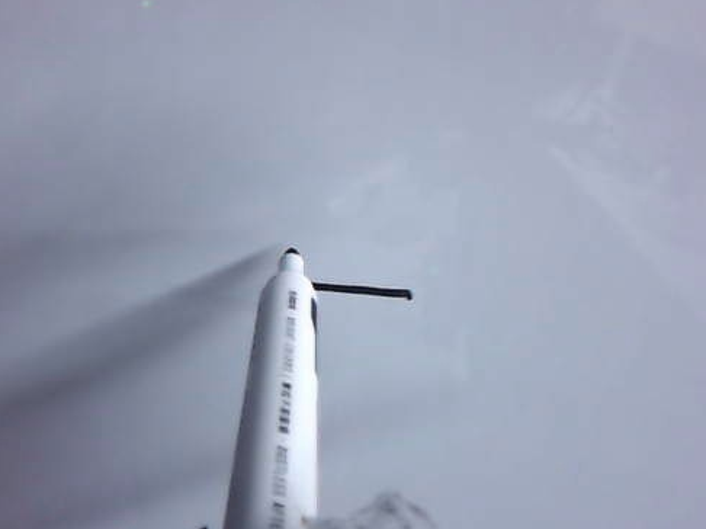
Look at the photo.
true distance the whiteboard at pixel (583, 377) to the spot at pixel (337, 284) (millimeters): 85
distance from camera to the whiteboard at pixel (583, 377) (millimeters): 216
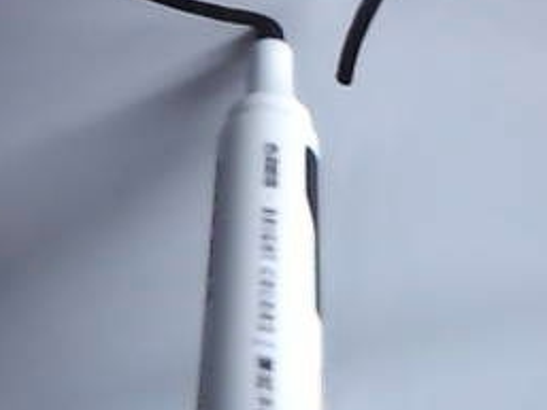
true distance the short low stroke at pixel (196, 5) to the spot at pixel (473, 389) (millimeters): 99
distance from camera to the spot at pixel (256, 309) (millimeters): 116
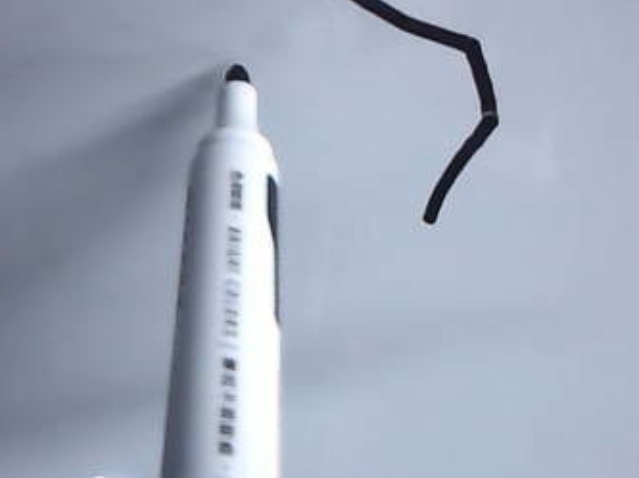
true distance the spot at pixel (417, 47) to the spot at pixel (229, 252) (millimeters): 62
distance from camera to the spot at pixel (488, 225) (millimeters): 182
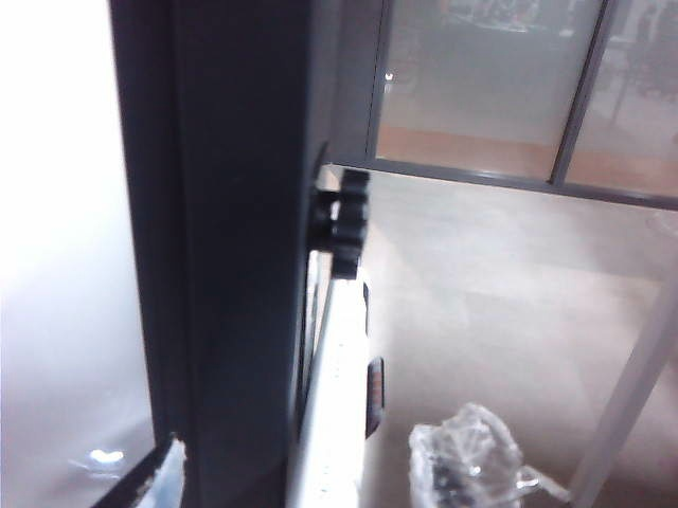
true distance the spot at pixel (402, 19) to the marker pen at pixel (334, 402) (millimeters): 2365
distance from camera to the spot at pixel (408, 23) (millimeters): 2204
